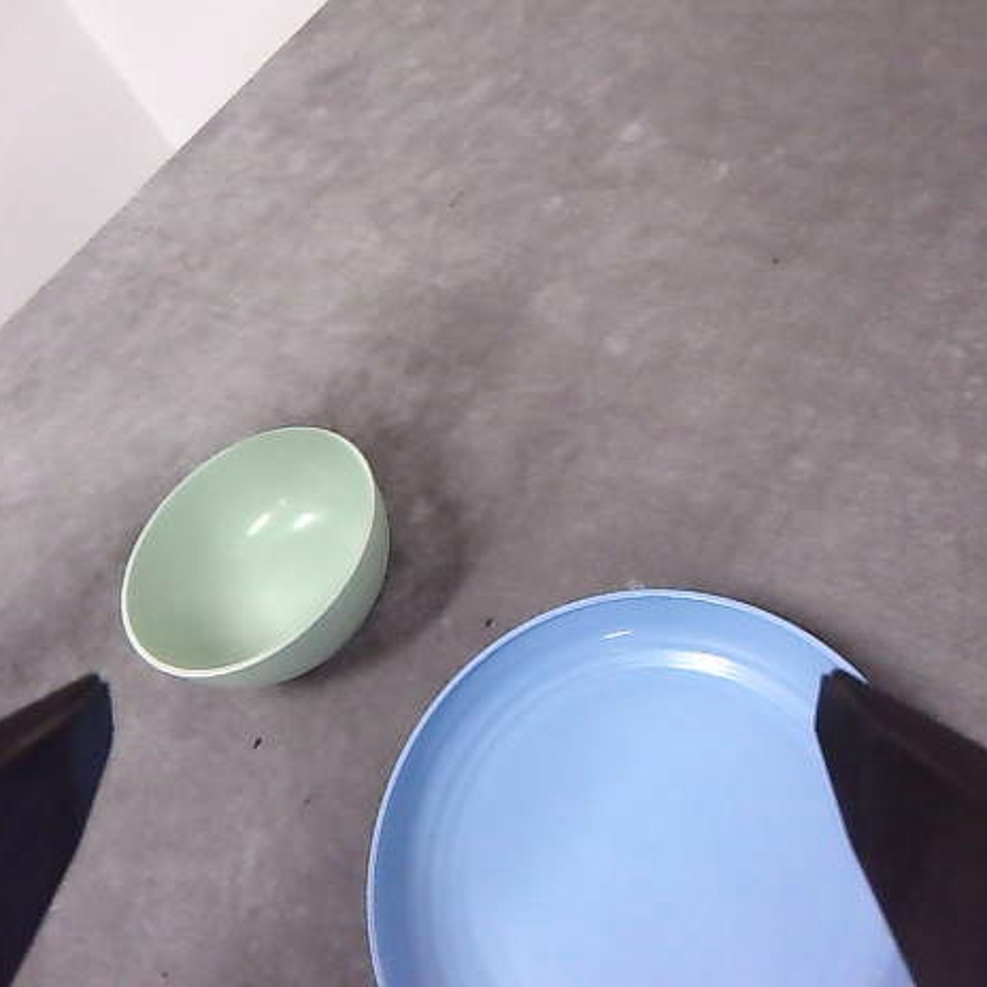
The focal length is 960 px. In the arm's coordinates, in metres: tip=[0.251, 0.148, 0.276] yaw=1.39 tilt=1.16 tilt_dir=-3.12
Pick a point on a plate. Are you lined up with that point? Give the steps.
Plate: pixel (617, 798)
Where the gripper would land if it went straight down: below the image
Gap right in the image ≈ -0.045 m
Gap up in the image ≈ 0.094 m
Image right, in the arm's axes = (cos(yaw), sin(yaw)) = (cos(1.39), sin(1.39)) = (0.180, 0.984)
Image up, in the arm's axes = (-sin(yaw), cos(yaw)) = (-0.984, 0.180)
Move = gap right * image right + gap up * image up = -0.045 * (0.180, 0.984) + 0.094 * (-0.984, 0.180) = (-0.101, -0.027) m
Target = tip + move = (0.251, 0.148) + (-0.101, -0.027) = (0.150, 0.121) m
Length of the move = sqrt((-0.101)^2 + (-0.027)^2) = 0.105 m
Lined up (within 0.02 m)? 0.105 >= 0.02, so no
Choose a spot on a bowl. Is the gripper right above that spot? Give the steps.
Bowl: pixel (252, 556)
Where the gripper would land if it went straight down: below the image
Gap right in the image ≈ -0.231 m
Gap up in the image ≈ 0.260 m
Image right, in the arm's axes = (cos(yaw), sin(yaw)) = (cos(1.39), sin(1.39)) = (0.180, 0.984)
Image up, in the arm's axes = (-sin(yaw), cos(yaw)) = (-0.984, 0.180)
Move = gap right * image right + gap up * image up = -0.231 * (0.180, 0.984) + 0.260 * (-0.984, 0.180) = (-0.297, -0.181) m
Target = tip + move = (0.251, 0.148) + (-0.297, -0.181) = (-0.046, -0.033) m
Length of the move = sqrt((-0.297)^2 + (-0.181)^2) = 0.348 m
Lined up (within 0.02 m)? 0.348 >= 0.02, so no
